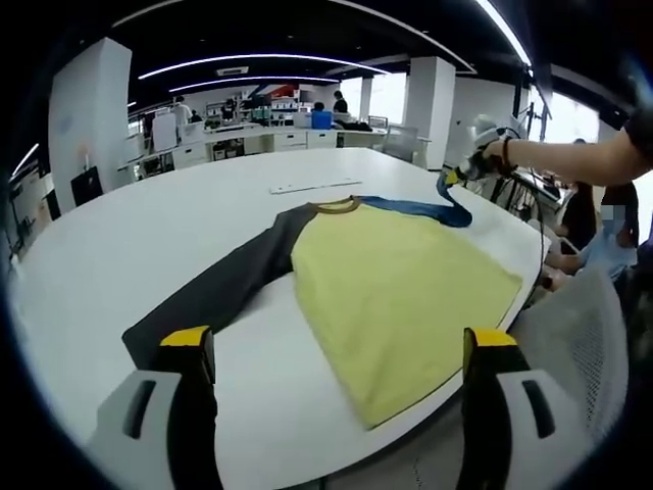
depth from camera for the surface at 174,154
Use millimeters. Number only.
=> 1579
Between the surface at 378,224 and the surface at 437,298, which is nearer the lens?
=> surface at 437,298
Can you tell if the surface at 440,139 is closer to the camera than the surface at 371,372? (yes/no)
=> no
